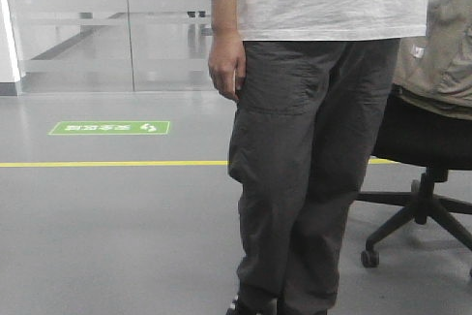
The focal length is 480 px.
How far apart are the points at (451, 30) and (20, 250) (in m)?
1.755
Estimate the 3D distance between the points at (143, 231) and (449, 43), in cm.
130.8
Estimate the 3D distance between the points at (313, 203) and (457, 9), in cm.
95.5
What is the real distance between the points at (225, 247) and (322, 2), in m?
1.037
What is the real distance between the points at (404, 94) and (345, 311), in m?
0.840
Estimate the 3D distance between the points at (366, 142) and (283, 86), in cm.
25.4
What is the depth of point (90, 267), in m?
1.662
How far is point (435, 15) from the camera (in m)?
1.654
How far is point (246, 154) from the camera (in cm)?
106.8
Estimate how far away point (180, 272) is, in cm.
165.6
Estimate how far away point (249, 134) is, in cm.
104.4
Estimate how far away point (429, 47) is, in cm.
170.5
